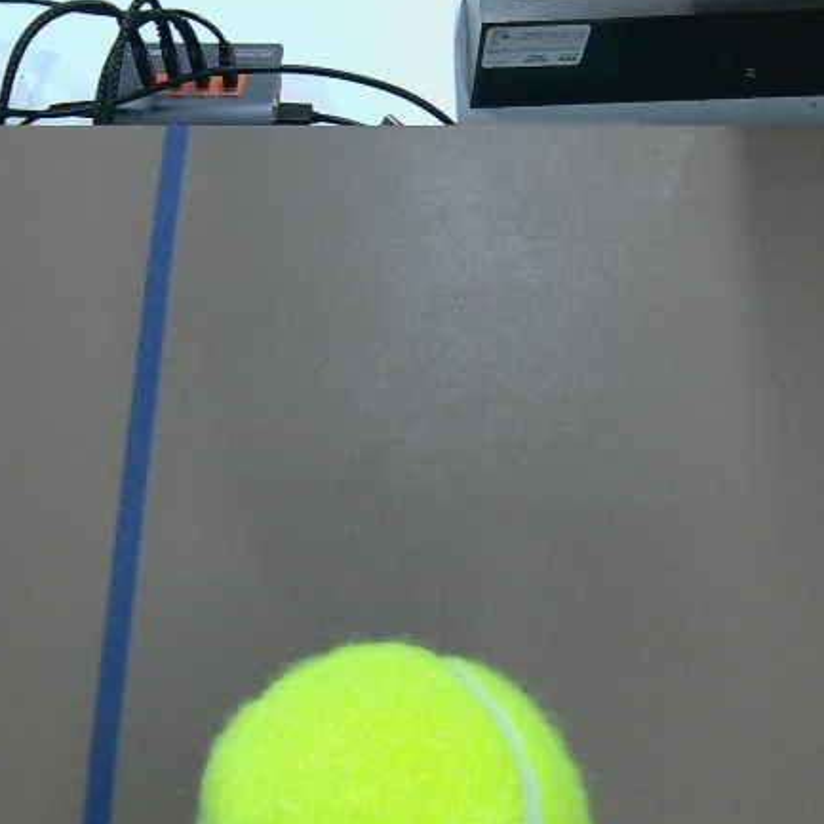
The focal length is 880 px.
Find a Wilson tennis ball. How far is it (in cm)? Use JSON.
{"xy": [392, 750], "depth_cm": 13.1}
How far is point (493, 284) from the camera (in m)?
0.348
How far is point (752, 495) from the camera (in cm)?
31.7
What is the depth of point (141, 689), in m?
0.316
